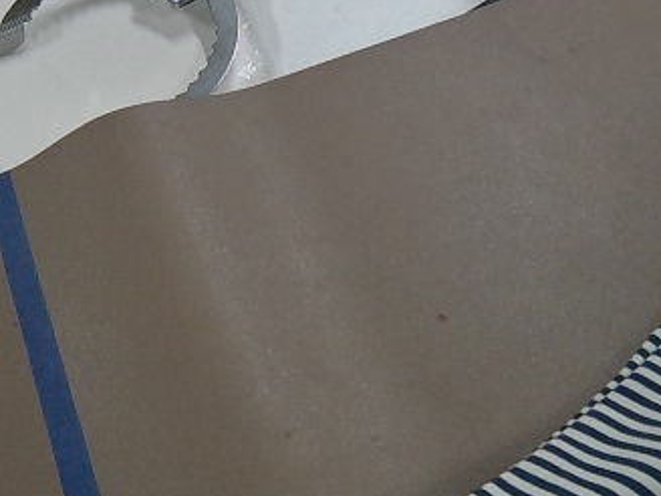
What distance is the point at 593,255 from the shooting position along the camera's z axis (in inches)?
12.16

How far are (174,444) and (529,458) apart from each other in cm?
10.3

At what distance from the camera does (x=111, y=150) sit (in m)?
0.333

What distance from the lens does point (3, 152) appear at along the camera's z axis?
18.57 inches

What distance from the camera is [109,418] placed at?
0.282 metres

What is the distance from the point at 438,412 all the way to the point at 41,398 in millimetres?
122

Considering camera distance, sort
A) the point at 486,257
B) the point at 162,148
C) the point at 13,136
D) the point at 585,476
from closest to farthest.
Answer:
the point at 585,476 → the point at 486,257 → the point at 162,148 → the point at 13,136

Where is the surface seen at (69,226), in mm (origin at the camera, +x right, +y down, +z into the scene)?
(-90, -7, 320)

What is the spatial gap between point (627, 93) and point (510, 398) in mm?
128

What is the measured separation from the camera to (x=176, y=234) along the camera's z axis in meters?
0.316

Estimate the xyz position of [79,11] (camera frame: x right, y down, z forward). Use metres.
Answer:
(-0.142, -0.134, 0.523)

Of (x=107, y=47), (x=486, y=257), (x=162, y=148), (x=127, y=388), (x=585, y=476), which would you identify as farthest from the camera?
(x=107, y=47)

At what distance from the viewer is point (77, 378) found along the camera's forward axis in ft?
0.950

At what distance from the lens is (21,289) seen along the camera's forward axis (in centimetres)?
30.8

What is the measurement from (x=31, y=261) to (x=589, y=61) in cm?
21.4

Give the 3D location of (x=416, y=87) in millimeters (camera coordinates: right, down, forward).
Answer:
(32, -59, 348)

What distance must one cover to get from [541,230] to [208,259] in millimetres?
111

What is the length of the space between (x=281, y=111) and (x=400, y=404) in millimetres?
121

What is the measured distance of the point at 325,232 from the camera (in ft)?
1.034

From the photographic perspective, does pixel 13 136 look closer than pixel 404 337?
No

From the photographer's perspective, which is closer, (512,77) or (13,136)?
(512,77)

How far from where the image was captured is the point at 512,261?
0.308 meters

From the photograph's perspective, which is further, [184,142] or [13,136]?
[13,136]
